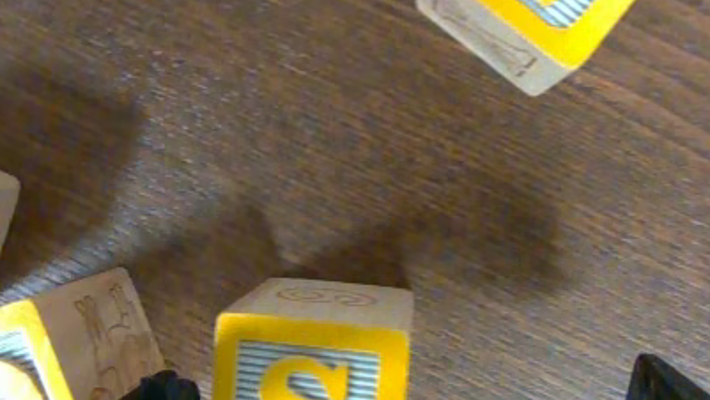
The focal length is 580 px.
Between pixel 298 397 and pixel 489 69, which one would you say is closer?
pixel 298 397

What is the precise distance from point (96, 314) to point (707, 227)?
0.398 ft

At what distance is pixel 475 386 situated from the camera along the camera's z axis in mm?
118

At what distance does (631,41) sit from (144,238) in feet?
0.358

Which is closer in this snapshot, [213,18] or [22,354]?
[22,354]

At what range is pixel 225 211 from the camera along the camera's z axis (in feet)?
0.406

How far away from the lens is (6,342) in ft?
0.321

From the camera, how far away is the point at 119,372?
112mm

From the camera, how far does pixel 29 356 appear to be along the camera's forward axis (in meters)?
0.098

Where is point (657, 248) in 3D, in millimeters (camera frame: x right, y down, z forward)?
(62, 10, 113)

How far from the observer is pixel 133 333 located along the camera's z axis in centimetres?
12.0

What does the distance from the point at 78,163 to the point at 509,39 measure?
3.67 inches

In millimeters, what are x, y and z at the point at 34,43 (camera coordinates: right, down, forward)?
(-69, -34, 128)

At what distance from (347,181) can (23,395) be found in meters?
0.068

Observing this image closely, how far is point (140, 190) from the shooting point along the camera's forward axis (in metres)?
0.126

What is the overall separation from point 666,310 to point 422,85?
0.223 feet

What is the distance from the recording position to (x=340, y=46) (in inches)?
4.70

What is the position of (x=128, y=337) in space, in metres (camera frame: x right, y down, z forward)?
(-0.045, 0.028, 0.118)

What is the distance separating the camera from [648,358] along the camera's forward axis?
88 millimetres

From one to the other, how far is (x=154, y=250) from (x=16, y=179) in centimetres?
3.4

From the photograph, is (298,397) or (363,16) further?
(363,16)
